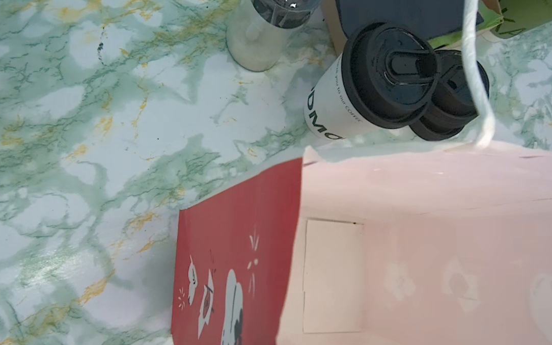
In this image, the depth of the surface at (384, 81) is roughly 28.3cm.
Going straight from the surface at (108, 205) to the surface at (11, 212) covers 7.8cm.
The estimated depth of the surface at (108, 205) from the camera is 30.5cm.
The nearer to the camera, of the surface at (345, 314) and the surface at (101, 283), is the surface at (101, 283).
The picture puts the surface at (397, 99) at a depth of 28.6cm.
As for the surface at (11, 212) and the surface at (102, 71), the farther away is the surface at (102, 71).
